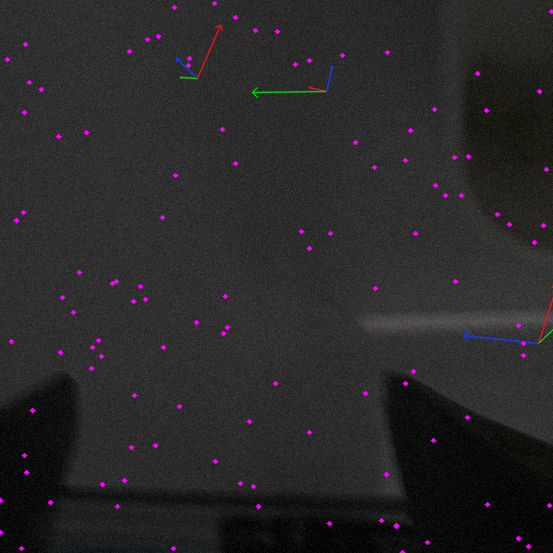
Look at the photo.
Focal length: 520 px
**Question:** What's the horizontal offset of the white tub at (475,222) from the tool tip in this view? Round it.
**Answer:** right: 11 cm

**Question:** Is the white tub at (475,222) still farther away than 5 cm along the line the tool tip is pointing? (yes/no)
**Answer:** yes

